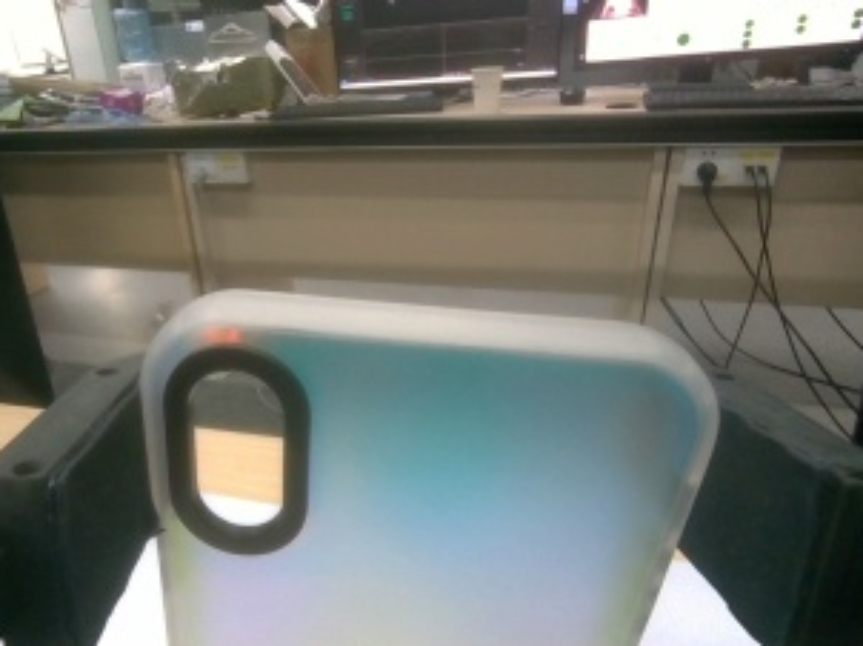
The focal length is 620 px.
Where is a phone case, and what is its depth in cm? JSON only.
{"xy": [504, 435], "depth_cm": 7.6}
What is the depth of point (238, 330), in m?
0.07
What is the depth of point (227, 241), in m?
1.74
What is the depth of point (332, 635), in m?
0.09
